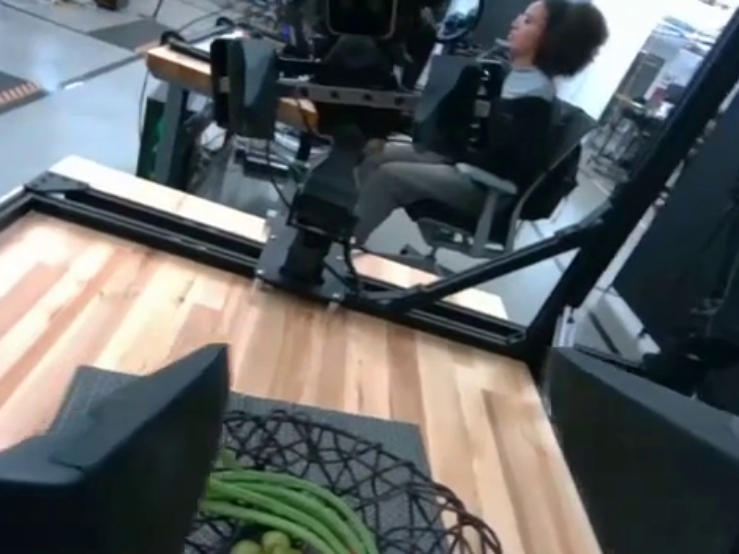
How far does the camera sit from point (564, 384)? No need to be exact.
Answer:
10 cm
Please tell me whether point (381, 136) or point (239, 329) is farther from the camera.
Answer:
point (239, 329)
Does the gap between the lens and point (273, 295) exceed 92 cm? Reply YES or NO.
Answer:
NO
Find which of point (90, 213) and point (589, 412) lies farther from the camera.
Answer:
point (90, 213)
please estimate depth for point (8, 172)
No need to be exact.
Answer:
218 cm
